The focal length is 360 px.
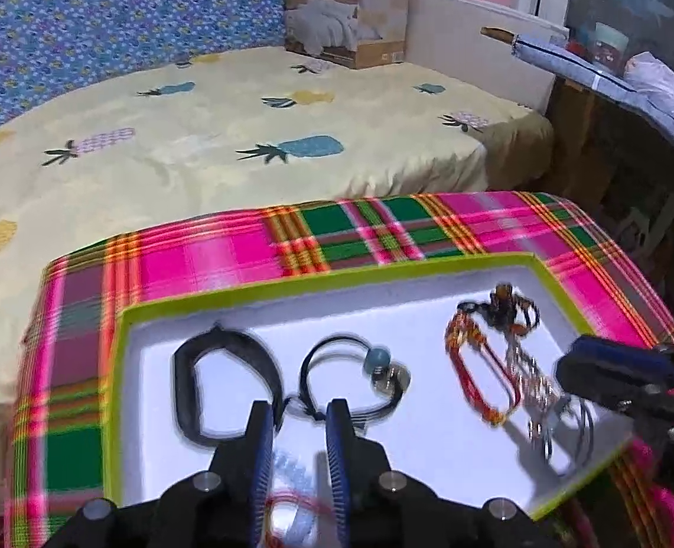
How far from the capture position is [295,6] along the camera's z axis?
115.3 centimetres

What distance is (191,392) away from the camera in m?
0.16

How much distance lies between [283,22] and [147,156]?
112.2 centimetres

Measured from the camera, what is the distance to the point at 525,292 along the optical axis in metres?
0.26

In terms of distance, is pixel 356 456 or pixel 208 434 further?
pixel 208 434

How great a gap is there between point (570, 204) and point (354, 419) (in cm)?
40.7

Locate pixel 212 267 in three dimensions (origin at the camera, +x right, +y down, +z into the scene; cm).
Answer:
(-8.5, -0.5, 23.9)

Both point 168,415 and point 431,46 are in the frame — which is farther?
point 431,46

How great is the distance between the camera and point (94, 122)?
2.189 ft

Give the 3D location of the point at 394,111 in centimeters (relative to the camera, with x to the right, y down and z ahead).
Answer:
(14.3, -38.6, 79.5)

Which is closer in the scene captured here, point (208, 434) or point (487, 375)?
point (208, 434)

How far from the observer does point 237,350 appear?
0.18 metres

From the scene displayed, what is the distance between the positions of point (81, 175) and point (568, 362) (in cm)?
65.6

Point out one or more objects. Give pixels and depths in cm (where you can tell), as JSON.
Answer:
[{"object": "yellow pineapple sheet", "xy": [161, 148], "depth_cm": 55.3}, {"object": "black band", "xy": [216, 377]}, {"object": "teal bead", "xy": [378, 359], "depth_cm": 18.5}, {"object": "red braided bracelet", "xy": [476, 377]}, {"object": "cardboard box", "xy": [345, 6], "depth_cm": 101.9}]

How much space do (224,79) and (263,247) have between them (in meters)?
0.91

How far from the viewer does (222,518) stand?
0.06 metres

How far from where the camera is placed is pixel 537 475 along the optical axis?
156 millimetres

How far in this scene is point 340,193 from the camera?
468 mm
